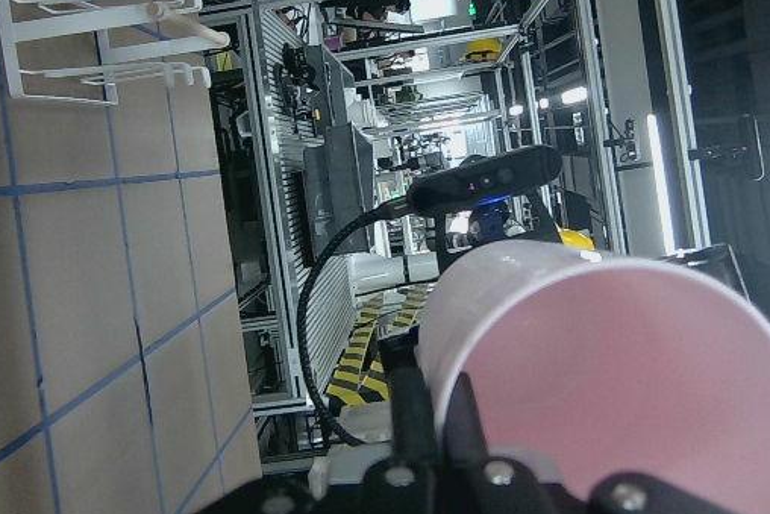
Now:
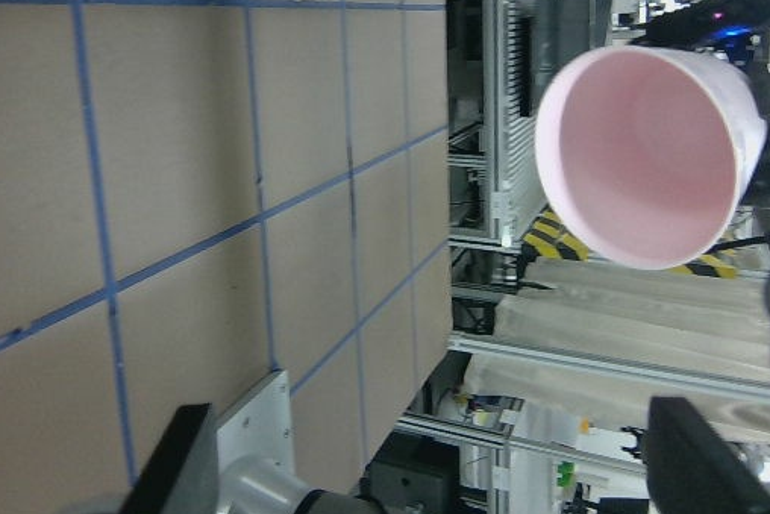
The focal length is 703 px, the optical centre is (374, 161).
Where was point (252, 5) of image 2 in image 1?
[21, 192]
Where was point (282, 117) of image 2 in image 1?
[62, 307]
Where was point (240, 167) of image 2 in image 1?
[17, 371]
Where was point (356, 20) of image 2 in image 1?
[134, 195]
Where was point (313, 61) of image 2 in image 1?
[91, 242]
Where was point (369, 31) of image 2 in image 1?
[147, 204]
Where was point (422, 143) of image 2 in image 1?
[212, 310]
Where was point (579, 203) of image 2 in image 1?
moved
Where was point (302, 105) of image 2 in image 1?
[83, 290]
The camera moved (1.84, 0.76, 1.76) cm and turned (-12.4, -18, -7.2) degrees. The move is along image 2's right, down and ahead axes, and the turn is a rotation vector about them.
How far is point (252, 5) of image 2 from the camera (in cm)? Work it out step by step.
Same point in image 1: (21, 192)
Lens distortion: small
Corrected for the turn = (21, 192) rotated by (12.4, 18, 7.2) degrees = (271, 14)
Disparity in x = 271 - 252 = 19 px
Pixels from centre = 271 - 374 = -103 px
Depth = (focal length * move right - pixels from centre * move ahead) / disparity = (703 * 1.84 - (-103) * 1.76) / 19 = (1293.52 - (-181.28)) / 19 = 1474.8 / 19 = 77.6 cm
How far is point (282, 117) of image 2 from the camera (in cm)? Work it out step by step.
Same point in image 1: (62, 307)
Lens distortion: small
Corrected for the turn = (62, 307) rotated by (12.4, 18, 7.2) degrees = (299, 123)
Disparity in x = 299 - 282 = 17 px
Pixels from centre = 299 - 374 = -75 px
Depth = (focal length * move right - pixels from centre * move ahead) / disparity = (703 * 1.84 - (-75) * 1.76) / 17 = (1293.52 - (-132)) / 17 = 1425.52 / 17 = 83.9 cm
